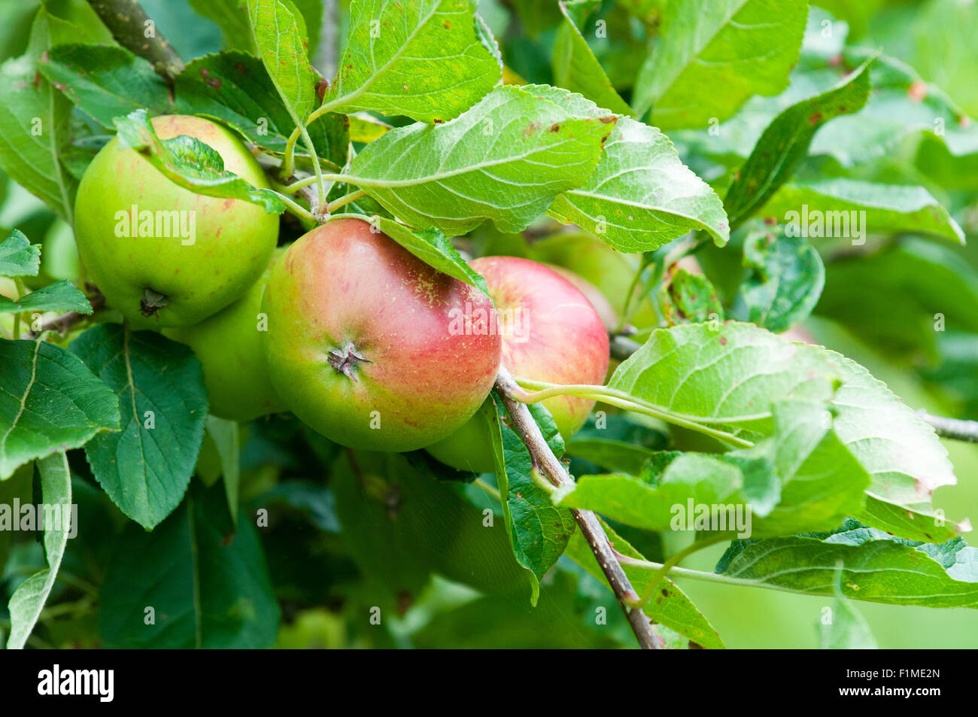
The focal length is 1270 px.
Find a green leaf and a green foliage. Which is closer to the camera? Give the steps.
Green leaf: at (796, 372), depth ≈ 34.9 cm
Green foliage: at (146, 417), depth ≈ 40.2 cm
Comparison: 34.9 < 40.2
Answer: green leaf
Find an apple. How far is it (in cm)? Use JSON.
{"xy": [375, 341], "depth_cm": 35.5}
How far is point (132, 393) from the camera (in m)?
0.41
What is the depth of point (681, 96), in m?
0.52
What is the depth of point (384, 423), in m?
0.36
